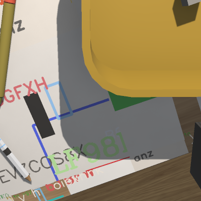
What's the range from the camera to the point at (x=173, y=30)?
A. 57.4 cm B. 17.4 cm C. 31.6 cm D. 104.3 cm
C
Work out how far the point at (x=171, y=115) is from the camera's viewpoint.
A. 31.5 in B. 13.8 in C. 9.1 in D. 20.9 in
B
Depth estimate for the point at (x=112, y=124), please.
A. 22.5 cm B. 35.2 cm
B
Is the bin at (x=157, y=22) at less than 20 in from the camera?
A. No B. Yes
B
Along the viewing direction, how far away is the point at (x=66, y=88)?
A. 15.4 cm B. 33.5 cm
B
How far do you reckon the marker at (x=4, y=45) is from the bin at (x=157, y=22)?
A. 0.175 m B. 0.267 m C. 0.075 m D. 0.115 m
A
